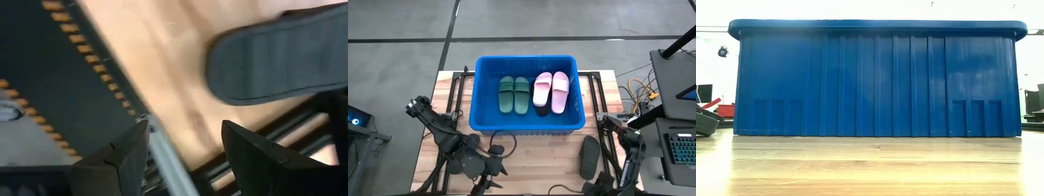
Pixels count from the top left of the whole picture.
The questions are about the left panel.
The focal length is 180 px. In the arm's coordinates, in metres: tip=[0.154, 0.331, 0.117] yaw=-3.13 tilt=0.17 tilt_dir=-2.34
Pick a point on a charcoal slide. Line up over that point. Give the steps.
Charcoal slide: pixel (282, 60)
Going straight down, the gripper lands at: (170, 89)
Error right in the picture ≈ 0.106 m
Error up in the picture ≈ 0.039 m
Picture right, in the arm's axes = (cos(yaw), sin(yaw)) = (cos(-3.13), sin(-3.13)) = (-1.000, -0.012)
Picture up, in the arm's axes = (-sin(yaw), cos(yaw)) = (0.012, -1.000)
Move = error right · picture right + error up · picture up = 0.106 · (-1.000, -0.012) + 0.039 · (0.012, -1.000) = (-0.106, -0.040) m
Target = tip + move = (0.154, 0.331) + (-0.106, -0.040) = (0.048, 0.291) m
Distance to move = √((-0.106)² + (-0.040)²) = 0.113 m
Lined up before moving (within 0.02 m)? 0.113 ≥ 0.02, so no
